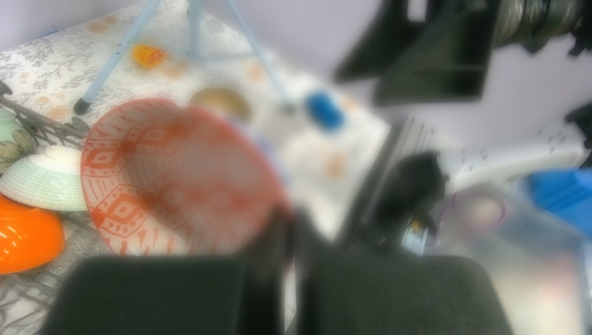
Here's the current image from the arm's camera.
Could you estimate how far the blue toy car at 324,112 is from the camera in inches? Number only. 26.3
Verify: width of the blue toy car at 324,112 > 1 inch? Yes.
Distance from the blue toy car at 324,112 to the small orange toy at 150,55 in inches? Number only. 15.0
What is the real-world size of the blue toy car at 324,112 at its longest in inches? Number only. 3.8
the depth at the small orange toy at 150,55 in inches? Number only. 24.0
